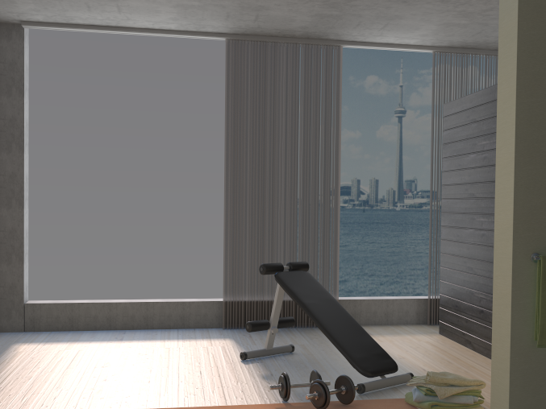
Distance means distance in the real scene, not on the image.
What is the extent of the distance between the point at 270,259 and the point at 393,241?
30.1 metres

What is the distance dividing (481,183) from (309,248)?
6.25ft

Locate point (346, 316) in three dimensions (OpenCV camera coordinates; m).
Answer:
(0.52, 0.80, 5.02)

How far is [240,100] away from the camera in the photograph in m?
6.81

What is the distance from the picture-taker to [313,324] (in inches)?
272

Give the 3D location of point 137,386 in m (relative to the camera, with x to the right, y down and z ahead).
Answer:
(-0.87, 1.17, 4.63)

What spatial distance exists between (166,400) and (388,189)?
32804 millimetres

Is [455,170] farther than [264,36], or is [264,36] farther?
[264,36]

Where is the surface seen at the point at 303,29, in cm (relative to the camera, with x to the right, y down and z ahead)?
(28, -157, 647)

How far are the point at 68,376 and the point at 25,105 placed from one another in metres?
2.82

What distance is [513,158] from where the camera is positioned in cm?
326

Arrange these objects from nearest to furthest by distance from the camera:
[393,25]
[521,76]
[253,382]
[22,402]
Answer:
[521,76]
[22,402]
[253,382]
[393,25]

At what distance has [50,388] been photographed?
15.1 ft

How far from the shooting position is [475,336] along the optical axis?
5.74 m

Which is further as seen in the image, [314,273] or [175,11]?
[314,273]

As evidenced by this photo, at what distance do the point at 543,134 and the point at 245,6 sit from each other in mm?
3164

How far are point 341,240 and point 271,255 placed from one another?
30725 millimetres

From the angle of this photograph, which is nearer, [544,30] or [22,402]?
[544,30]

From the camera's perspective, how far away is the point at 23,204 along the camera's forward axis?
661 centimetres

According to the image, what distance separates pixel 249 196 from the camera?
6824mm

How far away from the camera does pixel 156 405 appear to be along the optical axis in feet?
13.8

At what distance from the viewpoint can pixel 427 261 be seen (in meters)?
35.6

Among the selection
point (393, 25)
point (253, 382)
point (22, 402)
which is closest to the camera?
point (22, 402)
